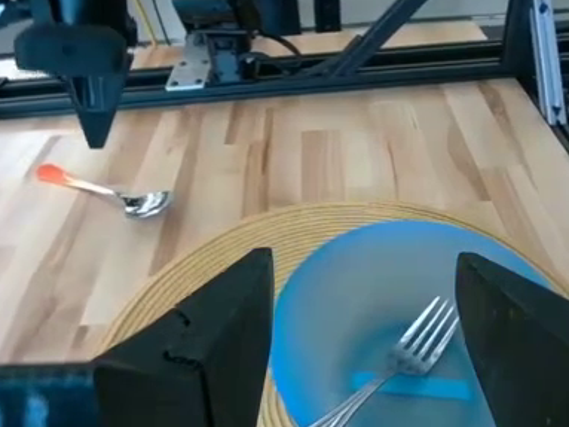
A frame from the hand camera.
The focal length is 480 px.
- From the camera's viewpoint, would 'go left of the fork near column 419, row 347' be a good hint for finding the metal spoon near column 141, row 206?
- yes
- Someone meant to say 'the left one' of the fork near column 419, row 347 and the metal spoon near column 141, row 206, as the camera sees them, but said 'the right one' by mistake. Which did they intend, the fork near column 419, row 347 or the metal spoon near column 141, row 206?
- the metal spoon
